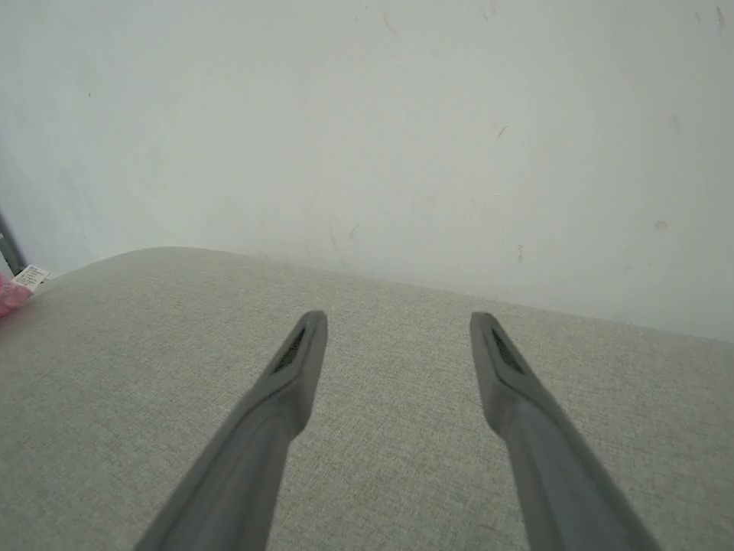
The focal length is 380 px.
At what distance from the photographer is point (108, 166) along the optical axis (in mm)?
803

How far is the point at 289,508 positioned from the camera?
15.7 cm

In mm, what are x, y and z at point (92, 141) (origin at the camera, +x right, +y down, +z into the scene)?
(-553, -270, 792)

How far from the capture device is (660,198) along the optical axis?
311 mm

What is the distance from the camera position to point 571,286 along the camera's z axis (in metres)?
0.391

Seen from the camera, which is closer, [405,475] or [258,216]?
[405,475]

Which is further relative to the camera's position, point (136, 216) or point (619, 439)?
point (136, 216)

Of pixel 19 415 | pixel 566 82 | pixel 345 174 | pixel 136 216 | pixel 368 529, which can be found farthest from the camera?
pixel 136 216

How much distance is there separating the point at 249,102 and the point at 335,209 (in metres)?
0.183

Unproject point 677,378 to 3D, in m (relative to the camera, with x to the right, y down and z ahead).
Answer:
(0.183, 0.061, 0.204)

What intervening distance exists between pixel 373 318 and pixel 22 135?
1.147m

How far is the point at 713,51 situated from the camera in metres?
0.248

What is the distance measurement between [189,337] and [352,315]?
0.119m

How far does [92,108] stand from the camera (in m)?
0.738

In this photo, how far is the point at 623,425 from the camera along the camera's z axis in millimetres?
176

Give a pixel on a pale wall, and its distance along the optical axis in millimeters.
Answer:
(448, 115), 381 millimeters

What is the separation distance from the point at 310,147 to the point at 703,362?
459mm

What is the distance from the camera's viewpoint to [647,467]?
0.153 meters
